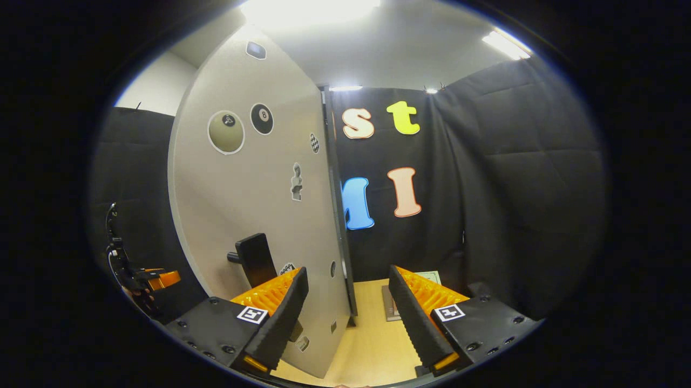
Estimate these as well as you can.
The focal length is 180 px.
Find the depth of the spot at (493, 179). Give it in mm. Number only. 620
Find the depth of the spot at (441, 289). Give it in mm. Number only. 90
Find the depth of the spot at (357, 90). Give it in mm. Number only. 976
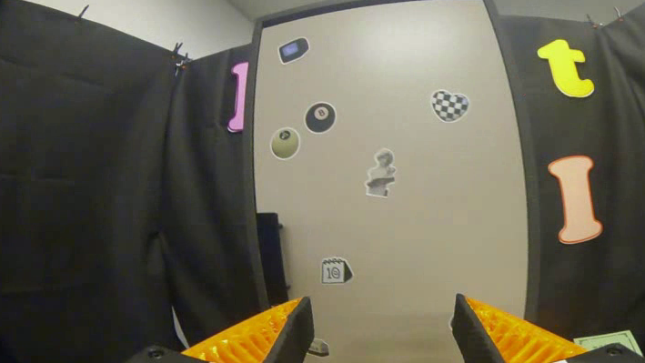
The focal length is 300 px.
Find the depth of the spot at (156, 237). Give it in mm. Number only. 1095
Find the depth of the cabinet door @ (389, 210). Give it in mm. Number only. 355
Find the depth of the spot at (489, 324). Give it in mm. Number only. 101
